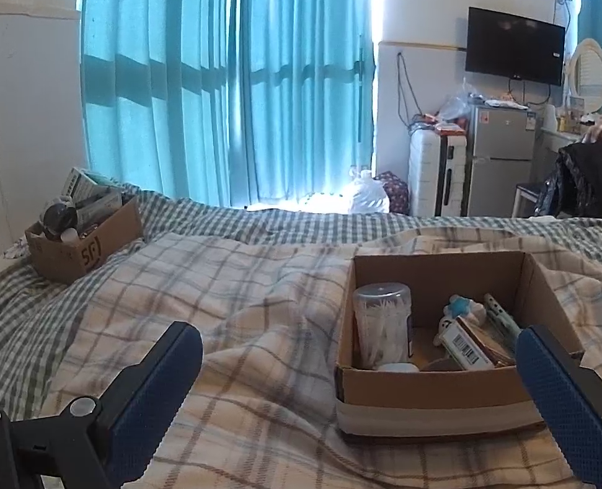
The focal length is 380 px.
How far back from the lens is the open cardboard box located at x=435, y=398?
Along the camera's viewing axis, the open cardboard box located at x=435, y=398 is 11.1 inches out.

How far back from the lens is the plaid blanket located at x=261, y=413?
Along the camera's viewing axis, the plaid blanket located at x=261, y=413 is 12.8 inches out.

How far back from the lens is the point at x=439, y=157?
Along the camera's viewing axis, the point at x=439, y=157 is 77.5 inches out.

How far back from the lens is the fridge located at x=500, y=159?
Along the camera's viewing axis, the fridge located at x=500, y=159 is 76.7 inches out.

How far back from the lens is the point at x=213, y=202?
Along the camera's viewing axis, the point at x=213, y=202 is 81.5 inches out.

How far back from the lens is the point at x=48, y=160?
Along the camera's viewing axis, the point at x=48, y=160 is 28.9 inches out.

